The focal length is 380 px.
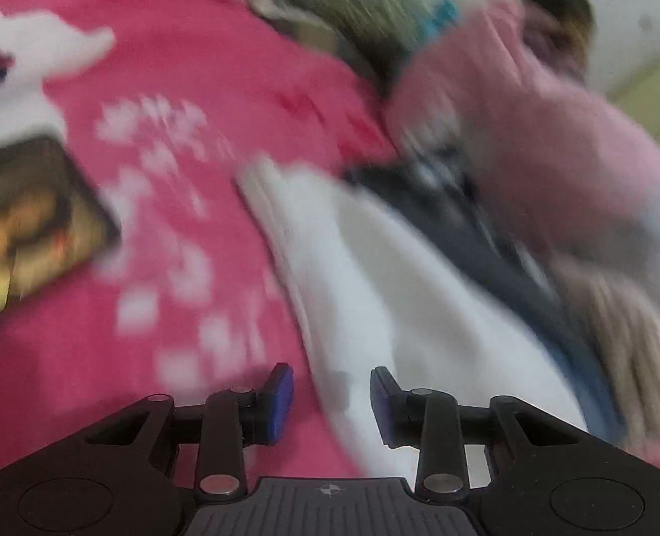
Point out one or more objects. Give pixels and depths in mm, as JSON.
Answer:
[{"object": "dark phone-like slab", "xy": [12, 227], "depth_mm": 100}]

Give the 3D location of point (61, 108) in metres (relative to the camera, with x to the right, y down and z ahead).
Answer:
(-0.128, -0.078, 0.136)

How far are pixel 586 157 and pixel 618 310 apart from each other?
192mm

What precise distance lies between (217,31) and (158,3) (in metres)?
0.061

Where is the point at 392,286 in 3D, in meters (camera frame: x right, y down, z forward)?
(0.034, 0.010, 0.205)

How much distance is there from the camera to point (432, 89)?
390 millimetres

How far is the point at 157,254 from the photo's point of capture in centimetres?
14.7

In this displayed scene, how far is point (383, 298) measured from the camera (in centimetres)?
20.1

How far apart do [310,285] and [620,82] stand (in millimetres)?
2182

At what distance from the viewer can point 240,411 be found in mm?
94

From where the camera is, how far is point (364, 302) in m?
0.193

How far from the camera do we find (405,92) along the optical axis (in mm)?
410

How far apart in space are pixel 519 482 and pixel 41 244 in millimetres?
155

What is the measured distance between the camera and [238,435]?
7.7 cm

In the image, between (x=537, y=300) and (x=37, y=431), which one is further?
(x=537, y=300)

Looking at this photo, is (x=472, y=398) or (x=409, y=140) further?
(x=409, y=140)

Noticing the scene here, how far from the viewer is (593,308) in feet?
0.788

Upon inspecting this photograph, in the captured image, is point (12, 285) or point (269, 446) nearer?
point (12, 285)
